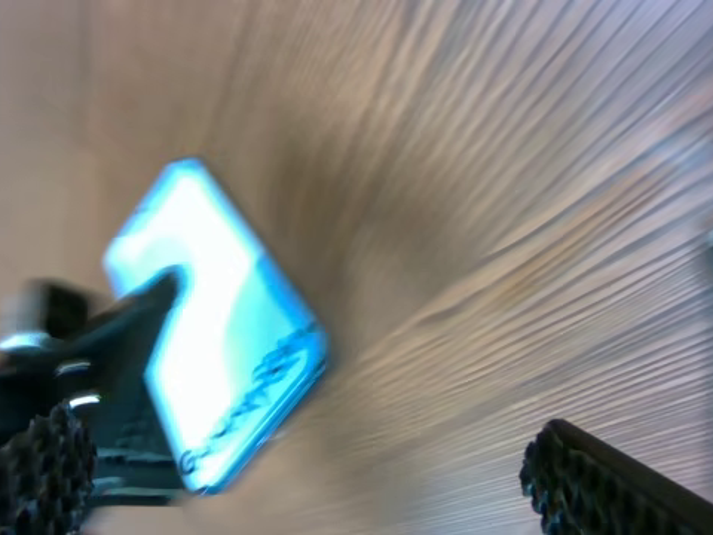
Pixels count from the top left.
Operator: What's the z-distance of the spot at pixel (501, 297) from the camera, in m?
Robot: That's 0.284 meters.
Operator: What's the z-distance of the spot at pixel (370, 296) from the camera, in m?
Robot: That's 0.344 meters.
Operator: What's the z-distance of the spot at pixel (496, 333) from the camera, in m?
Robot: That's 0.296 meters.
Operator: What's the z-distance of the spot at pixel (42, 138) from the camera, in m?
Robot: That's 0.463 meters.
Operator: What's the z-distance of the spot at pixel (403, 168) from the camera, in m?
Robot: That's 0.284 meters.
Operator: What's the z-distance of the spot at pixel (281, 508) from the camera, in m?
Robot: That's 0.586 meters.
